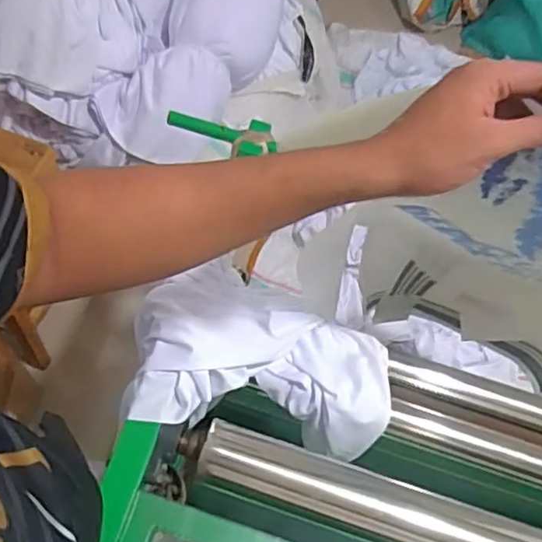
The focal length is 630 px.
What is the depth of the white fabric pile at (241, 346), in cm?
80.6
